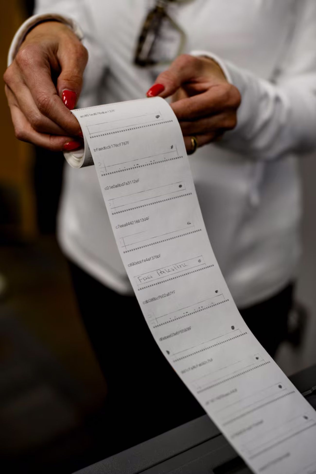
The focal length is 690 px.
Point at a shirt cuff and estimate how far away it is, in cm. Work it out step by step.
Position in the image: (33, 23)
Edge pixels: (11, 42), (71, 18)
Span in pixels = √((71 − 11)² + (42 − 18)²) = 65 px
Physical span ≈ 8.4 cm
Distance = focal length × physical span / span in pixels = 690 × 8.4 / 65 = 89.2 cm
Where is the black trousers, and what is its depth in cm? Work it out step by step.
Position in the image: (145, 363)
Edge pixels: (103, 372), (285, 329)
Span in pixels = √((285 − 103)² + (372 − 329)²) = 187 px
Physical span ≈ 28.1 cm
Distance = focal length × physical span / span in pixels = 690 × 28.1 / 187 = 103.7 cm
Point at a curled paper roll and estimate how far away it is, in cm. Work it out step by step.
Position in the image: (79, 156)
Edge pixels: (66, 161), (90, 151)
Span in pixels = √((90 − 66)² + (161 − 151)²) = 26 px
Physical span ≈ 2.9 cm
Distance = focal length × physical span / span in pixels = 690 × 2.9 / 26 = 77.0 cm
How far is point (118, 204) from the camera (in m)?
0.740
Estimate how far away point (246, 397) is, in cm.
69.8
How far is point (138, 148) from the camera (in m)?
0.758
